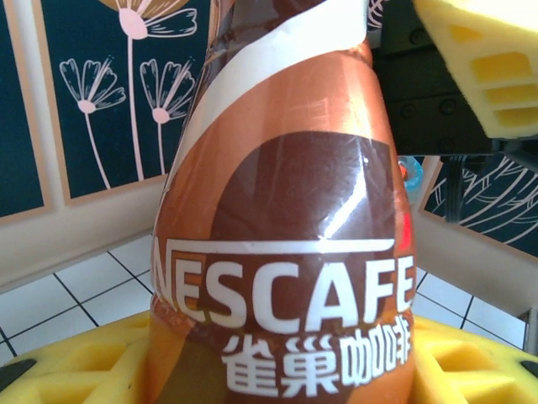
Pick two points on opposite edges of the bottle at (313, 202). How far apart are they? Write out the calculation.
Actual size: about 4.9 cm
Edges: (160, 202), (408, 202)
Apparent size = 408 - 160 = 248 px
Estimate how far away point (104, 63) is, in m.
0.55
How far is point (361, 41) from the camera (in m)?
0.07
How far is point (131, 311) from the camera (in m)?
0.54
